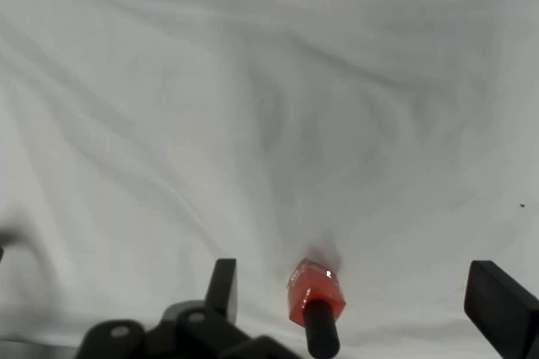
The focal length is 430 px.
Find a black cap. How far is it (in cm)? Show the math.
Pixel: (323, 345)
Endpoints: (305, 332), (335, 327)
Size in the image = sqrt((335 - 305)^2 + (332 - 327)^2) = 30 px
True size: about 1.6 cm
Distance = focal length * true size / size in the image = 430 * 1.6 / 30 = 22.9 cm
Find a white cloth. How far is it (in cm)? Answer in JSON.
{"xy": [174, 134], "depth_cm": 27.2}
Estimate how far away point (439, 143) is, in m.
0.275
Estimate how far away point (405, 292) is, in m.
0.310
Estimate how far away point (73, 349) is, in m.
0.312
